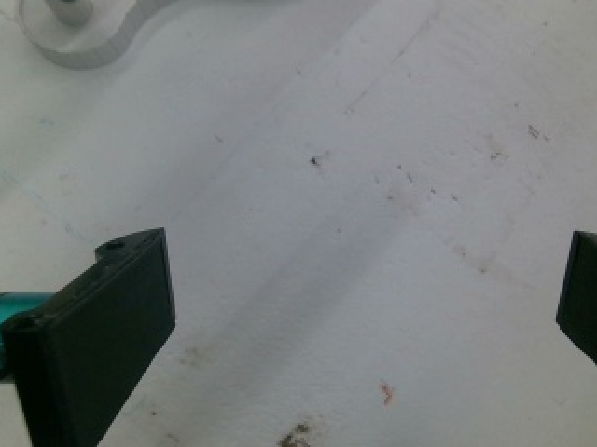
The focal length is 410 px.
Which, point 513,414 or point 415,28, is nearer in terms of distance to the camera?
point 513,414

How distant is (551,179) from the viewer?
0.252 meters

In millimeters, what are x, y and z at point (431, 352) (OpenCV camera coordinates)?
(76, 74, 226)

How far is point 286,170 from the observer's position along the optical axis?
0.242m

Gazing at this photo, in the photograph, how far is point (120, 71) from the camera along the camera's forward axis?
0.814 ft

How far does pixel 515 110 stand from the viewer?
0.260 meters

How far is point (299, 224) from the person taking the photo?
23.6 centimetres

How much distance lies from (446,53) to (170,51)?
17.8 cm

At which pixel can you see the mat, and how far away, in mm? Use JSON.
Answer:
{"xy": [377, 168], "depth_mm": 246}

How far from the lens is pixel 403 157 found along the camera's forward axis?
24.8 centimetres

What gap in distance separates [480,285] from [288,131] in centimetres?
14.9

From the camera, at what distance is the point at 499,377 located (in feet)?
0.740

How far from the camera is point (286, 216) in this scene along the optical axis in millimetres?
237

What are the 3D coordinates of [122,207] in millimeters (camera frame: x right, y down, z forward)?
(-98, -9, 232)

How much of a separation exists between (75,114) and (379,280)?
20.0cm

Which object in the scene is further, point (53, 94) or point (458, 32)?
point (458, 32)

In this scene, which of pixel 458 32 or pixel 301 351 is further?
pixel 458 32

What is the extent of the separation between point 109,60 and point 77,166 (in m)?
0.067
